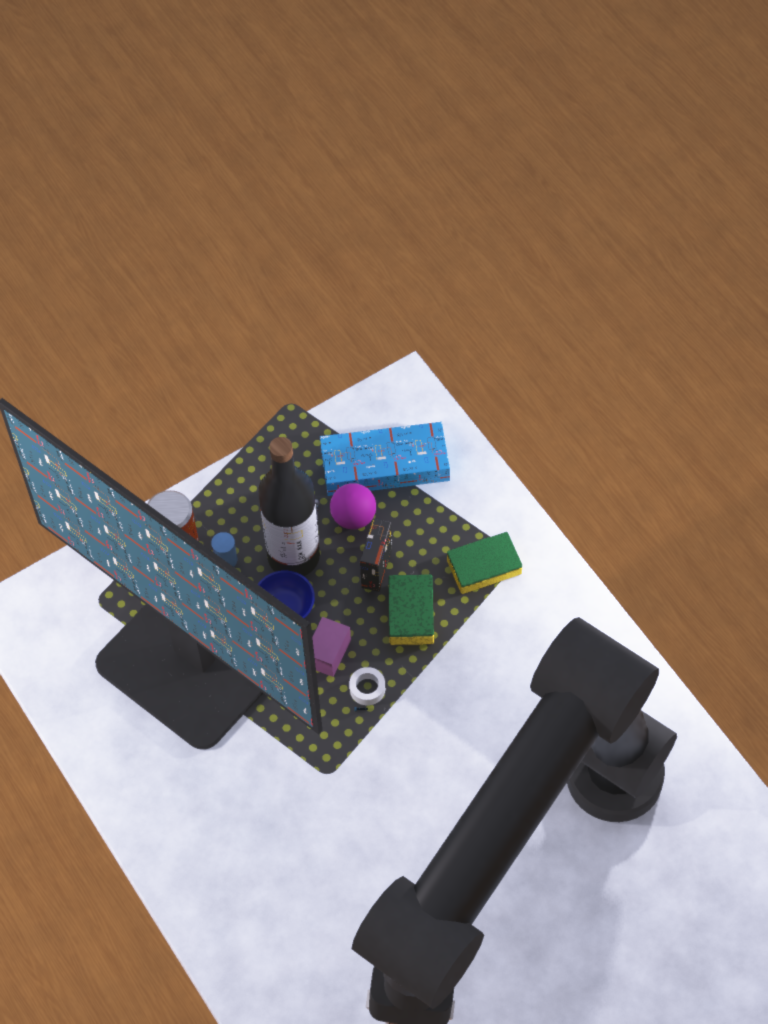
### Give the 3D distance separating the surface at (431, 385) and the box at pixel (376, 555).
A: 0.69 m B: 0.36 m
B

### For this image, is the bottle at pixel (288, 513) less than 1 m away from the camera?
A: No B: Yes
A

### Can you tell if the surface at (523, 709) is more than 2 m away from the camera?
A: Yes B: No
A

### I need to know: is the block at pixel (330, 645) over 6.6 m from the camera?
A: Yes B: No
B

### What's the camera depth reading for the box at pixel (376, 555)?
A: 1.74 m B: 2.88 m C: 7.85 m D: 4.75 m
B

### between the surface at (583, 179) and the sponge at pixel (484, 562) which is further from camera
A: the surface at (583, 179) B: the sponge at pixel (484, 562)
A

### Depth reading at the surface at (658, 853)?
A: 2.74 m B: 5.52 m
A

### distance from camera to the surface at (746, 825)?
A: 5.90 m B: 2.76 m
B

